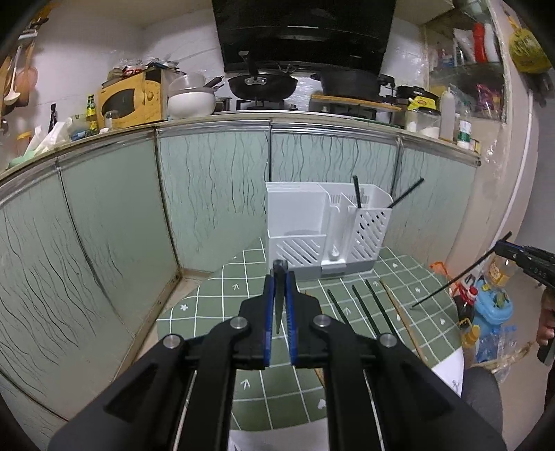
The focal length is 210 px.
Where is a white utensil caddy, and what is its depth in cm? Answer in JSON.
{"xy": [318, 230], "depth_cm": 38.5}
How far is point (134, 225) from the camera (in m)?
0.633
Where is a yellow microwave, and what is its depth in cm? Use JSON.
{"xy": [139, 98], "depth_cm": 72.1}
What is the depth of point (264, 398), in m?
0.217
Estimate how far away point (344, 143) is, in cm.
64.4
